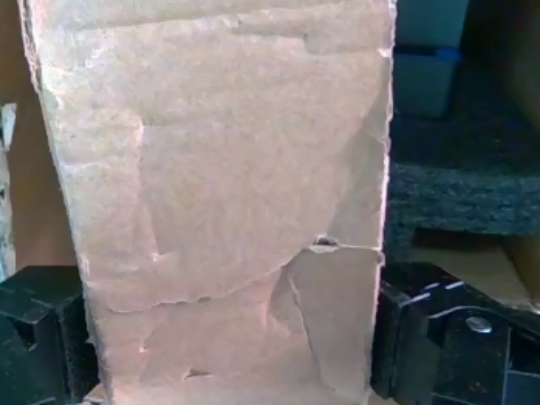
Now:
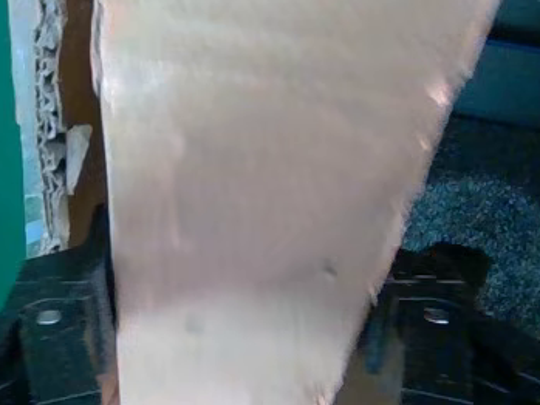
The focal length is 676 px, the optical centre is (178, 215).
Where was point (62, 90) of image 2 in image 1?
out of view
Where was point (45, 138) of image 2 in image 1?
out of view
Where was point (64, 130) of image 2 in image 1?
out of view
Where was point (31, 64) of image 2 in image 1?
out of view
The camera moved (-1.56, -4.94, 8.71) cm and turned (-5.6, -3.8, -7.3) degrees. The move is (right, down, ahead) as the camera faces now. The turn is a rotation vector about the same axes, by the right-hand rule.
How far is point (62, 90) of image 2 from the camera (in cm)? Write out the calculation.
Same point in image 1: out of view, so can't triangulate
Depth by eye ~ 15.0 cm
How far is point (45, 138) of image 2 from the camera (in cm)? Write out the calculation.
Same point in image 1: out of view, so can't triangulate
Depth by eye ~ 15.7 cm
